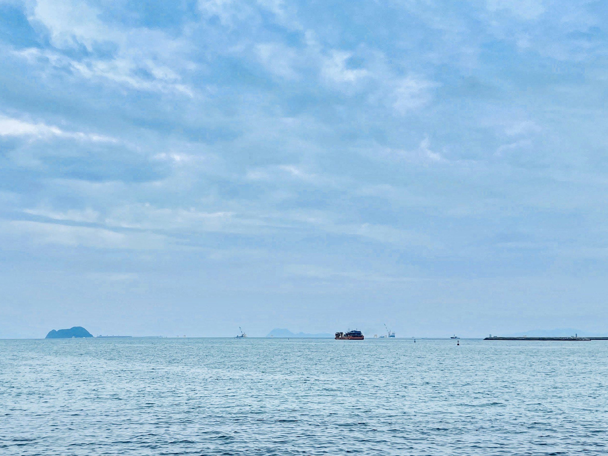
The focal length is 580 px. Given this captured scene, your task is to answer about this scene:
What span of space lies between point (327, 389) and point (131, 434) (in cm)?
2257

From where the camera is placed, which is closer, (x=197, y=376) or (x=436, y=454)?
(x=436, y=454)

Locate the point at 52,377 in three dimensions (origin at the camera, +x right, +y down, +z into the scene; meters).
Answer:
(-25.37, 15.15, 56.60)

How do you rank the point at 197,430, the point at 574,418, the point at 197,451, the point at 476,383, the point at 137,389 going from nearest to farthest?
the point at 197,451 → the point at 197,430 → the point at 574,418 → the point at 137,389 → the point at 476,383

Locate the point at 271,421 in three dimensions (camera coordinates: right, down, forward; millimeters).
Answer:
(-1623, 9368, 27919)

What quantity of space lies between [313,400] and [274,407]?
14.6ft

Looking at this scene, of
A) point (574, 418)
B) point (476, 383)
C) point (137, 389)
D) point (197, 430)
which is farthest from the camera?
point (476, 383)

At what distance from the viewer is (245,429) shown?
84.0ft

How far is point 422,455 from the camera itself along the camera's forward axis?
2091 centimetres

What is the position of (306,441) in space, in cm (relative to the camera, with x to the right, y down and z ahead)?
(5, 842, 2283)

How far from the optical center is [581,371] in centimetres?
7260

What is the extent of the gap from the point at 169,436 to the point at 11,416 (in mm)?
10870

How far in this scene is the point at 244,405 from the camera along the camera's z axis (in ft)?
112

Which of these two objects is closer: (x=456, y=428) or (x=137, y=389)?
(x=456, y=428)

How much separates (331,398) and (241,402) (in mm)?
6139

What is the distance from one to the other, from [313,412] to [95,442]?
12.7 metres

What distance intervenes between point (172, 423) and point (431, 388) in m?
25.6

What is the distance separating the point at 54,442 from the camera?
21.7 meters

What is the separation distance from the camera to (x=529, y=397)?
4159cm

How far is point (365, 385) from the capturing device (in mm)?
47999

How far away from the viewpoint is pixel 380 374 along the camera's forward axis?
6216 centimetres

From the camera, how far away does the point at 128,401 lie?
35.5m

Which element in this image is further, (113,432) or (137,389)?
(137,389)
